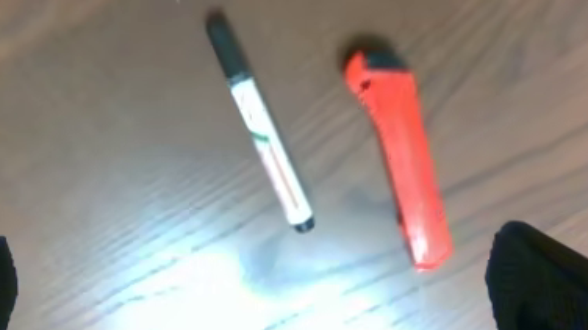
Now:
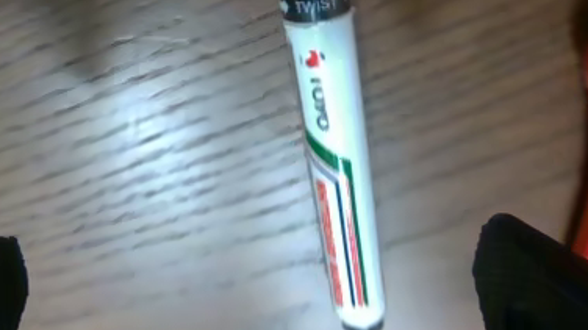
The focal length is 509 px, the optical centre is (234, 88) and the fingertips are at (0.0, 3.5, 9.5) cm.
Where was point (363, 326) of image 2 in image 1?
[301, 222]
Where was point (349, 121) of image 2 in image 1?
[262, 117]
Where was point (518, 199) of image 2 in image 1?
[358, 149]
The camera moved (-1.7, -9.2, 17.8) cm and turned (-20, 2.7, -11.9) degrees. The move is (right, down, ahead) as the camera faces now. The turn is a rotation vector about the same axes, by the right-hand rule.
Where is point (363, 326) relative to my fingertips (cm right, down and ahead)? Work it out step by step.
Same point in image 1: (301, 222)
Lens distortion: small
Without the rotation = (301, 222) rotated by (20, -2.7, 11.9) degrees = (265, 50)
Shift in y = 50 − 326 = -276 px
Pixels from centre = 50 − 88 = -38 px
Depth = (focal length × move down − pixels from centre × move ahead) / shift = (509 × (-9.2) − (-38) × 17.8) / (-276) = (-4682.8 − (-676.4)) / (-276) = -4006.4 / (-276) = 14.5 cm
Right of the camera = (x − centre x) × depth / focal length = (363 − 234) × 14.5 / 509 = 3.7 cm
Down from the camera = (y − centre y) × depth / focal length = (326 − 88) × 14.5 / 509 = 6.8 cm
Offset = (right, down, depth) − fingertips = (3.7, 6.8, 14.5) − (0.0, 3.5, 9.5) = (3.7, 3.3, 5.0) cm
Would closing now pinch that exact spot? no
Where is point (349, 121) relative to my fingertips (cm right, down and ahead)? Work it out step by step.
Same point in image 1: (262, 117)
Lens distortion: small
Without the rotation = (262, 117) rotated by (20, -2.7, 11.9) degrees = (251, -61)
Shift in y = -61 − 121 = -182 px
Pixels from centre = -61 − 88 = -149 px
Depth = (focal length × move down − pixels from centre × move ahead) / shift = (509 × (-9.2) − (-149) × 17.8) / (-182) = (-4682.8 − (-2652.2)) / (-182) = -2030.6 / (-182) = 11.2 cm
Right of the camera = (x − centre x) × depth / focal length = (349 − 234) × 11.2 / 509 = 2.5 cm
Down from the camera = (y − centre y) × depth / focal length = (121 − 88) × 11.2 / 509 = 0.7 cm
Offset = (right, down, depth) − fingertips = (2.5, 0.7, 11.2) − (0.0, 3.5, 9.5) = (2.5, -2.8, 1.7) cm
Would closing now pinch that exact spot? no
